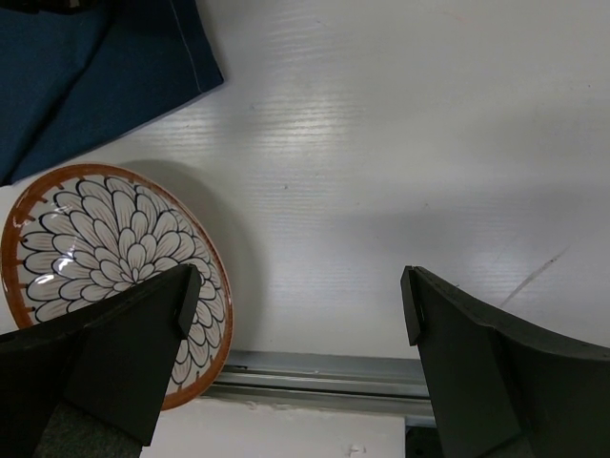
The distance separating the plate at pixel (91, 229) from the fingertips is 24 centimetres.
